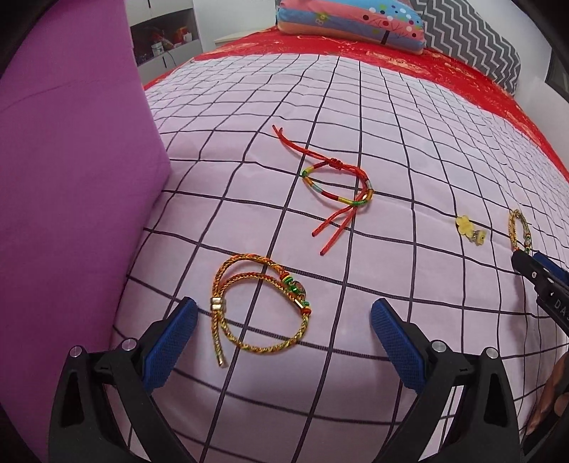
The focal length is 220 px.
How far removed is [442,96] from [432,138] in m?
0.246

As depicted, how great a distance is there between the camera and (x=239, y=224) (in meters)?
0.141

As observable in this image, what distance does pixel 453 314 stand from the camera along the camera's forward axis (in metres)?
0.107

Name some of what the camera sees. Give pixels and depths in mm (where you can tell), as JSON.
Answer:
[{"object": "braided gold cord bracelet", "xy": [260, 306]}, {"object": "checked sheet", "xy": [409, 160], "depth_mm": 172}, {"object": "red string bracelet", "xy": [338, 189]}, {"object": "purple bin", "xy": [71, 178]}]

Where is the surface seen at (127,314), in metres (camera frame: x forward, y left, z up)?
(0.110, 0.104, -0.050)

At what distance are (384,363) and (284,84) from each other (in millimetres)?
337

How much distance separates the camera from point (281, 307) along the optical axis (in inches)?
4.51

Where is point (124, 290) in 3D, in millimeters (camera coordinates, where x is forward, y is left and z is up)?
(118, 111, -37)

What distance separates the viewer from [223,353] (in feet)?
0.333

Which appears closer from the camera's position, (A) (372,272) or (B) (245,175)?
(A) (372,272)

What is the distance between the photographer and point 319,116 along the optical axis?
0.205 meters

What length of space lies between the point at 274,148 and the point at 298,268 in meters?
0.108

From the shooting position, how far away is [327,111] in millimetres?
213

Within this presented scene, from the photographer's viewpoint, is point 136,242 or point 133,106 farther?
point 136,242

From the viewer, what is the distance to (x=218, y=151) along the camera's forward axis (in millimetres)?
178

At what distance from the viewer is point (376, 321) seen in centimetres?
10.3

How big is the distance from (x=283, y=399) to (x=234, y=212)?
119 mm

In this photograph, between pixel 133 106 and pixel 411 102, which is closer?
pixel 133 106
